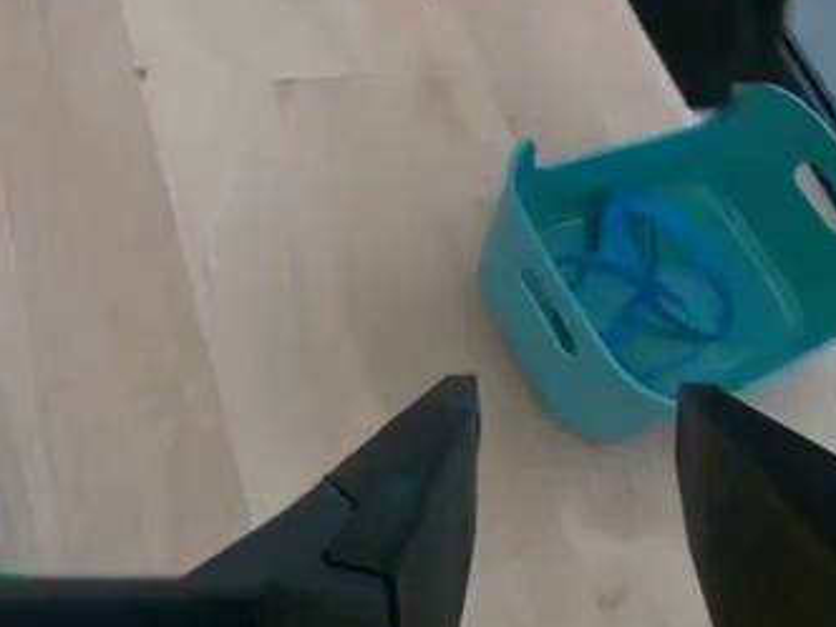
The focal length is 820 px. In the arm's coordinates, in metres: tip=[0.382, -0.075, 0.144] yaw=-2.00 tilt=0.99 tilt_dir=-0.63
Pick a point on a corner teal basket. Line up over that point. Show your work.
Corner teal basket: at (817, 275)
Spot straight below the gripper: (380, 619)
Gap right in the picture ≈ 0.166 m
Gap up in the picture ≈ 0.141 m
Picture right, in the arm's axes = (cos(yaw), sin(yaw)) = (cos(-2.00), sin(-2.00)) = (-0.416, -0.909)
Picture up, in the arm's axes = (-sin(yaw), cos(yaw)) = (0.909, -0.416)
Move = gap right × picture right + gap up × picture up = 0.166 × (-0.416, -0.909) + 0.141 × (0.909, -0.416) = (0.059, -0.210) m
Goal = tip + move = (0.382, -0.075) + (0.059, -0.210) = (0.441, -0.285) m
Length of the move = √(0.059² + (-0.210)²) = 0.218 m
Lined up before moving (within 0.02 m)? 0.218 ≥ 0.02, so no
